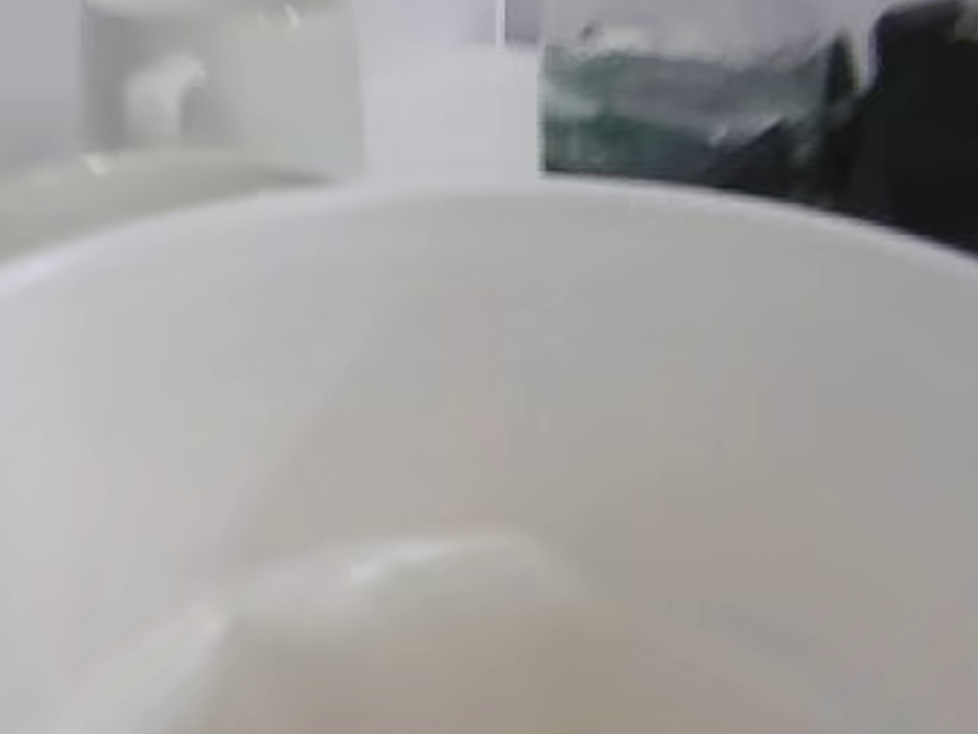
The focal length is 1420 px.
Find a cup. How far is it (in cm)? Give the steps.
Position in the image: (201, 59)
Opposite edges: (84, 54), (359, 81)
Size in pixels = √((359 − 84)² + (81 − 54)²) = 276 px
Actual size ≈ 8.2 cm
Depth = focal length × actual size ÷ size in pixels = 1420 × 8.2 ÷ 276 = 42.2 cm
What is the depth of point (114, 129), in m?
0.403
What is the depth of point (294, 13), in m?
0.417
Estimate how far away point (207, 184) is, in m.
0.288
